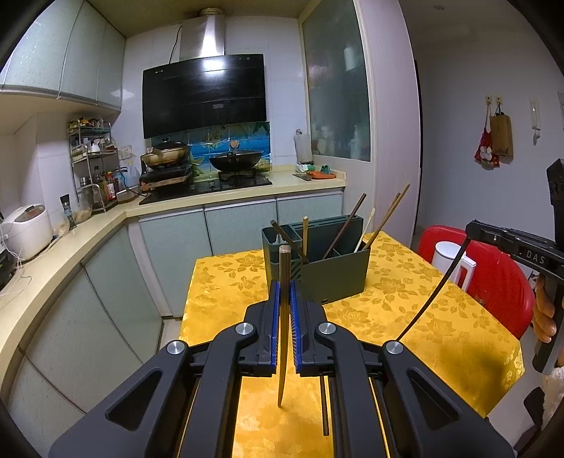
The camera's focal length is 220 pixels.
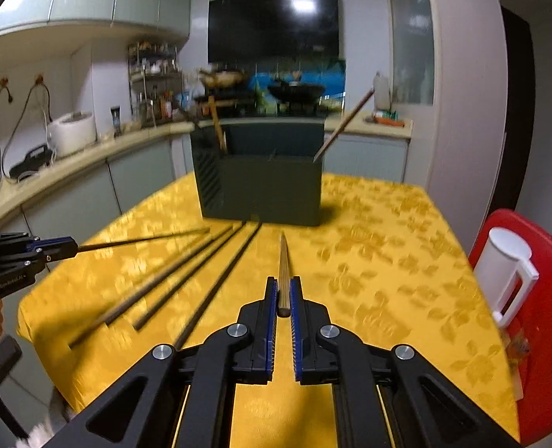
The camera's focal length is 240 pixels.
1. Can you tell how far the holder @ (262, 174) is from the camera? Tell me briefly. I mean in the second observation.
The holder @ (262, 174) is at a depth of 0.35 metres.
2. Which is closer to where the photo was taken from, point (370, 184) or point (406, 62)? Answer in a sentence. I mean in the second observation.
For point (370, 184) versus point (406, 62), closer to the camera is point (370, 184).
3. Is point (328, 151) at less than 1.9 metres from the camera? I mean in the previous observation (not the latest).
Yes.
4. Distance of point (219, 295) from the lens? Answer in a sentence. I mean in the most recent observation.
The distance from the camera to point (219, 295) comes out to 0.26 metres.
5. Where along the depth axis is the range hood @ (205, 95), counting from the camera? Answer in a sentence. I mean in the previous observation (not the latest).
The camera is separated from the range hood @ (205, 95) by 1.13 metres.
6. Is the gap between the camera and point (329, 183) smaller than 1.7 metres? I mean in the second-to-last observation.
Yes.
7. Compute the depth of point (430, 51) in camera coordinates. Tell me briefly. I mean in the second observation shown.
Point (430, 51) appears at a camera distance of 0.55 metres.
